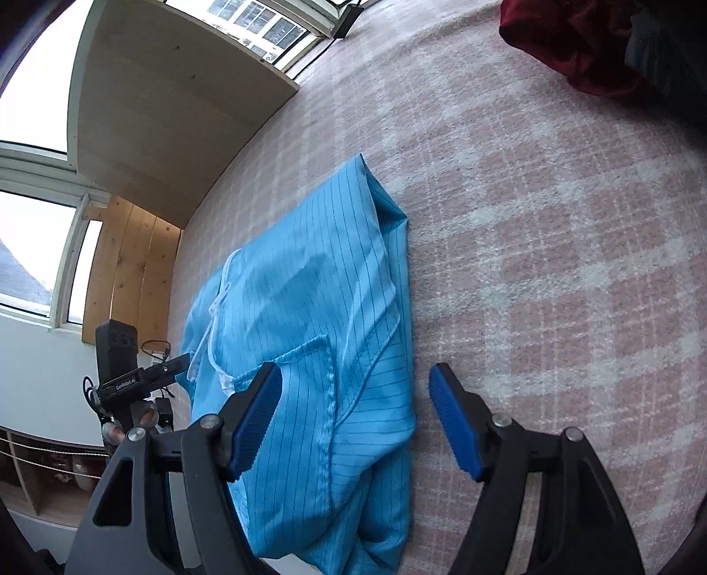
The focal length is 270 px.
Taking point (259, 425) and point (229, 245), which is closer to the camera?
point (259, 425)

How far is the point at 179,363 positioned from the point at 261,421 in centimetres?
24.8

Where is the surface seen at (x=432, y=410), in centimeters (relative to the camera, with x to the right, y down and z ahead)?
(4.1, 5.7, 12.5)

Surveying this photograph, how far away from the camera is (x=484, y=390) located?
0.355 ft

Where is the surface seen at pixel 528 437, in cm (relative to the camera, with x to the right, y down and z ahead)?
(5.7, 4.5, 6.5)

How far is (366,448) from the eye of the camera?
11.7cm

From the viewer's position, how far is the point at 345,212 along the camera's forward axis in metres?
0.143

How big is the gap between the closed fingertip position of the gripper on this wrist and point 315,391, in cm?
2.6

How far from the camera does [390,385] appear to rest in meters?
0.120

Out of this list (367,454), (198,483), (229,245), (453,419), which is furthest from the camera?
(229,245)

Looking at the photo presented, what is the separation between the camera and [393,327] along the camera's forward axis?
0.124 metres

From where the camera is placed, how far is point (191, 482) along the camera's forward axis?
0.045 m

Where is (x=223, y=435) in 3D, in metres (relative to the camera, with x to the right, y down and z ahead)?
(-0.039, 0.042, 0.068)

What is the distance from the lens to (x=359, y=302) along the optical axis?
0.131 m

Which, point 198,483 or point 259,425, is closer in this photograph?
point 198,483

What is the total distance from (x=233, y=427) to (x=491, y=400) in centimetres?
10.5

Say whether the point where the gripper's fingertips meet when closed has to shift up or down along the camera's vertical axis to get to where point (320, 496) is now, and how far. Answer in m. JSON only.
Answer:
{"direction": "down", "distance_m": 0.066}

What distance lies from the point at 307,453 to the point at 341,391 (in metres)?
0.040

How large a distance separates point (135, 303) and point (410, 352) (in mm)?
755

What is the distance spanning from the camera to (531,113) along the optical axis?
10.1 cm

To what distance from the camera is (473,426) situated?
71 millimetres

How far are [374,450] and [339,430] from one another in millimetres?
21

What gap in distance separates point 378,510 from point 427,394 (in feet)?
0.241

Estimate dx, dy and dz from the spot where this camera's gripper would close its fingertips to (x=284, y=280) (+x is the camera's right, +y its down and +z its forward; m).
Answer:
(-0.042, -0.047, 0.032)

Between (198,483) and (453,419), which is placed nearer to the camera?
(198,483)

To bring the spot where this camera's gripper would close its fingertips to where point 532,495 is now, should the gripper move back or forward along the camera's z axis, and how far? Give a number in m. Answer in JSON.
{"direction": "back", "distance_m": 0.052}

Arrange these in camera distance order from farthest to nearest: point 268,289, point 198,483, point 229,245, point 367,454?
point 229,245 → point 268,289 → point 367,454 → point 198,483
